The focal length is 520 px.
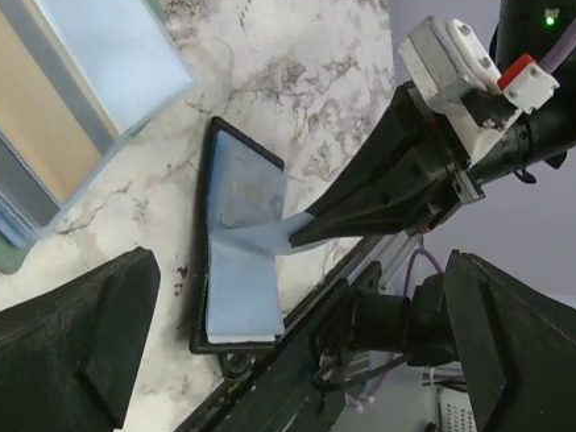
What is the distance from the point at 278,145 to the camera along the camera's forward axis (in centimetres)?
44.9

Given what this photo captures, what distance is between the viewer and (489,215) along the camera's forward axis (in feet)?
2.553

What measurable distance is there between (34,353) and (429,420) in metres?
0.923

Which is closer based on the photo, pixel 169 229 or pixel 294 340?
pixel 169 229

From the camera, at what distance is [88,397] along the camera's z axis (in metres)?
0.114

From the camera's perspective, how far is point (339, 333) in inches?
21.29

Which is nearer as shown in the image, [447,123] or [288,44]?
[447,123]

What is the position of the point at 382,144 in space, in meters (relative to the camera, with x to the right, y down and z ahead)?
(0.056, -0.042, 0.300)

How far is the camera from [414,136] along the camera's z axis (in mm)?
287

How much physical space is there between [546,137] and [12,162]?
296 millimetres

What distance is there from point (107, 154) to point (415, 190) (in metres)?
0.166

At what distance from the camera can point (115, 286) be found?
0.127 metres

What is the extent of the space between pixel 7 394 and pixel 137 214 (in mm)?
227

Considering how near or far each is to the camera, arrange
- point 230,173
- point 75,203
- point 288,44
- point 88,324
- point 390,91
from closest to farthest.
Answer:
1. point 88,324
2. point 75,203
3. point 230,173
4. point 288,44
5. point 390,91

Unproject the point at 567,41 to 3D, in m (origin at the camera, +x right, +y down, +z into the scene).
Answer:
(0.141, -0.088, 0.247)

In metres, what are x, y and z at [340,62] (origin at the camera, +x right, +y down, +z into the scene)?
(0.059, -0.171, 0.568)

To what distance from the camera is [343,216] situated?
1.081ft

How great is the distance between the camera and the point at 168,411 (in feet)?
1.083

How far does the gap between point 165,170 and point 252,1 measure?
172 millimetres

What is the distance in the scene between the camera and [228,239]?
1.186ft

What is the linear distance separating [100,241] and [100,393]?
0.175 metres

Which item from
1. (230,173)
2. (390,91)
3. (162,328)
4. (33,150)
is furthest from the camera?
(390,91)

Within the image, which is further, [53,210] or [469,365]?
[53,210]
